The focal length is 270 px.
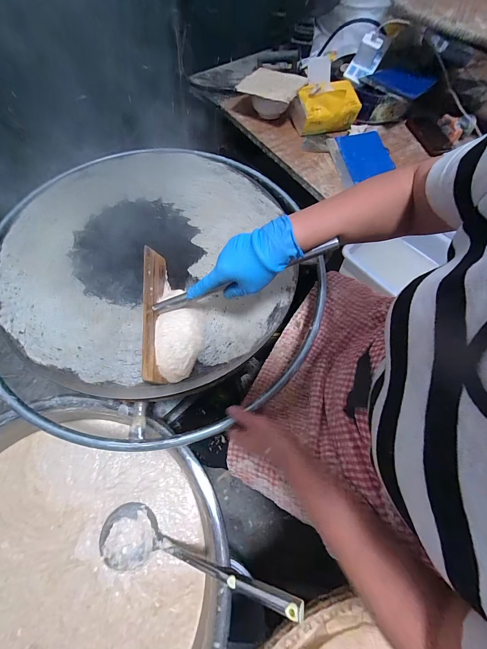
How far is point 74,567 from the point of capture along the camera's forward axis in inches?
19.90

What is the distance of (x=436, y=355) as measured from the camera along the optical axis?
0.24 metres

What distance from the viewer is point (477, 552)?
19.5cm

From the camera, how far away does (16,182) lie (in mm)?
821

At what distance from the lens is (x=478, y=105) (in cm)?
76.7

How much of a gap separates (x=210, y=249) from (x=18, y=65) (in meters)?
0.74

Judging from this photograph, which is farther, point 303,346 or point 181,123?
point 181,123

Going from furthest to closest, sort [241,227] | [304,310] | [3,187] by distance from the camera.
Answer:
[3,187] > [304,310] > [241,227]

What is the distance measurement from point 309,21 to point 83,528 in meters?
1.48

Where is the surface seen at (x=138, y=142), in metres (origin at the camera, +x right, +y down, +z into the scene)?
(-0.410, -0.707, 1.002)

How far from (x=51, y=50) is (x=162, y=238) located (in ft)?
2.35

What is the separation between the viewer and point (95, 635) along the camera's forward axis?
0.48m

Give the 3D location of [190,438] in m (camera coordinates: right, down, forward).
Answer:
(-0.088, 0.181, 0.444)

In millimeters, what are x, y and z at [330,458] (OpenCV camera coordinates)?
(132, 206, 445)

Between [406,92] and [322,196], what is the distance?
0.39 m

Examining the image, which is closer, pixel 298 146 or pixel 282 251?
pixel 282 251

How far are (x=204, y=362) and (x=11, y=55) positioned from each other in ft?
3.01

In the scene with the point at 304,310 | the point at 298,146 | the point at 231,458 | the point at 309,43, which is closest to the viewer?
the point at 231,458

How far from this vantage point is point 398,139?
0.78m

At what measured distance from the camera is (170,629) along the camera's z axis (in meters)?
0.50

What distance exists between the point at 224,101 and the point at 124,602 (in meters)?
1.24

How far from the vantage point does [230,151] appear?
1.08m

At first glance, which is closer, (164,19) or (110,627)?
(110,627)
